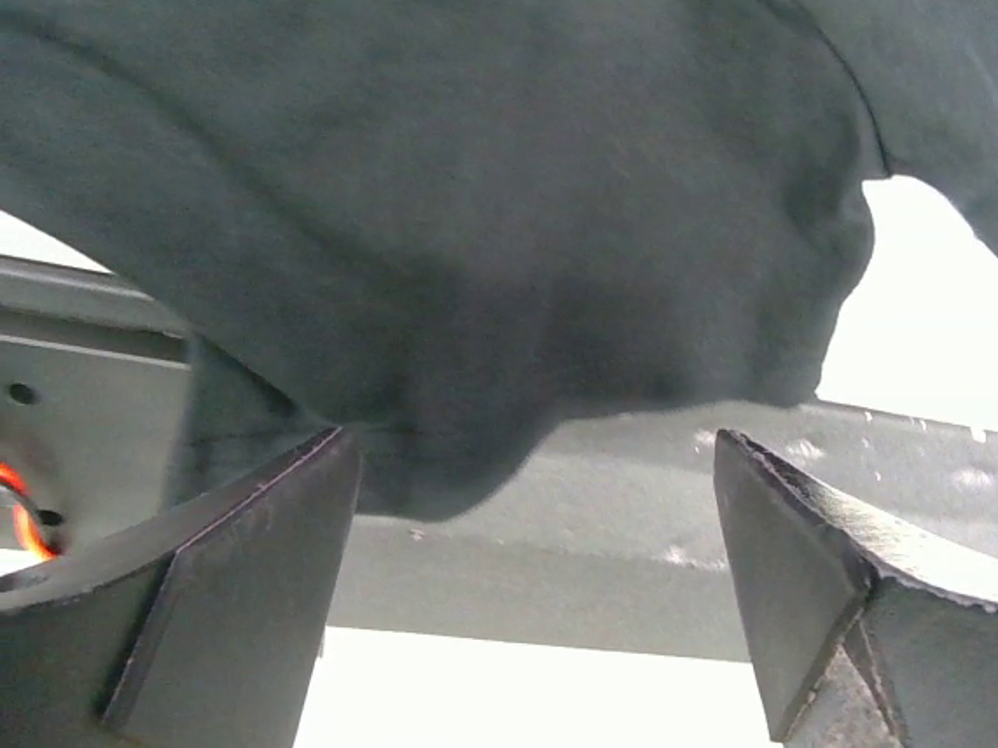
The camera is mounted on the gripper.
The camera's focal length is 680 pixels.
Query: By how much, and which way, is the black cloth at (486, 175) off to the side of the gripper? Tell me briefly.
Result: 8 millimeters left or so.
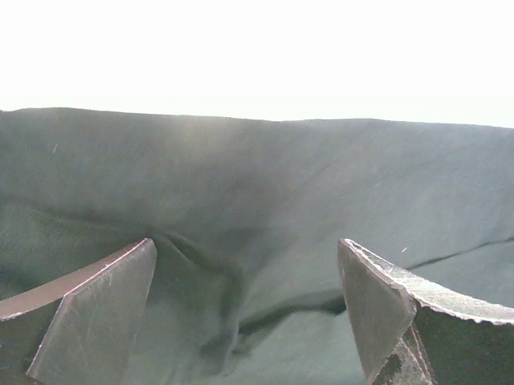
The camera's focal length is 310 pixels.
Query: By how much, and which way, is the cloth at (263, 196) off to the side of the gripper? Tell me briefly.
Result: 9 millimeters right or so.
